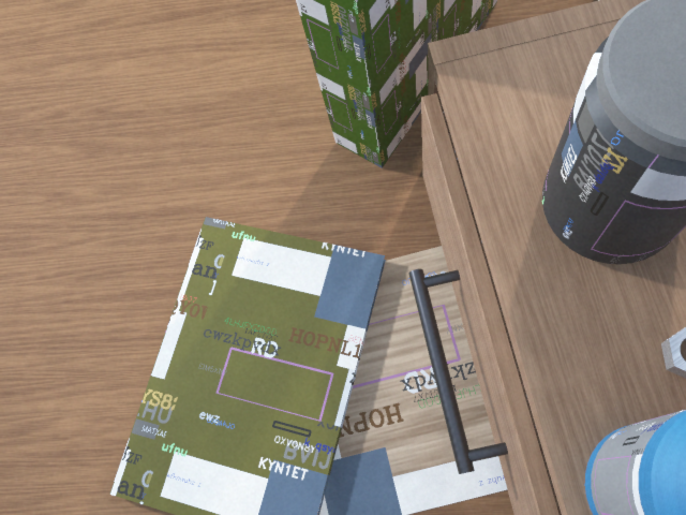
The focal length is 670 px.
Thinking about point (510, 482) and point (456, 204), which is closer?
point (456, 204)

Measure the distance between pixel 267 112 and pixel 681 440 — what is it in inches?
19.64

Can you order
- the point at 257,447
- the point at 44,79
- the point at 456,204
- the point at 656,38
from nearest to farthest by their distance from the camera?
the point at 656,38, the point at 456,204, the point at 257,447, the point at 44,79

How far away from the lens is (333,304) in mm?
577

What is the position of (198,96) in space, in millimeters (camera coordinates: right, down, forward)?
(-144, -161, 674)

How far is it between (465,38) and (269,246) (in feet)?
0.814

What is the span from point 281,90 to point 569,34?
30.1 cm

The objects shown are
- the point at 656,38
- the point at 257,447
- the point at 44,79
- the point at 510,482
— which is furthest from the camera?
the point at 44,79

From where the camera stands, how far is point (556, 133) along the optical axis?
16.90 inches

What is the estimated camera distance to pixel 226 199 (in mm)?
634

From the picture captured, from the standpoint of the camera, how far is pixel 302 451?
54.2 cm

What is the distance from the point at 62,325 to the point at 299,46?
0.352 metres

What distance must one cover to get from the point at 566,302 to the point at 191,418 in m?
0.324

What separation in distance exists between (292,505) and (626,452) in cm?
30.4

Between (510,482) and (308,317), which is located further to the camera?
(308,317)

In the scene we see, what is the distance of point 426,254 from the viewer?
59.3 centimetres

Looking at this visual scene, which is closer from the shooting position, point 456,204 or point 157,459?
point 456,204

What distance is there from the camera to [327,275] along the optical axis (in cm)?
58.6

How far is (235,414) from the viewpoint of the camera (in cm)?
55.8

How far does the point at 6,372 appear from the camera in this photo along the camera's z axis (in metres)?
0.607

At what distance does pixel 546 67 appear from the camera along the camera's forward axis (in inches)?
17.52

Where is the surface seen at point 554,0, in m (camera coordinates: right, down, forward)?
(0.207, -0.250, 0.658)

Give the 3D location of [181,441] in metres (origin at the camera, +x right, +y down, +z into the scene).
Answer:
(-0.133, 0.152, 0.556)
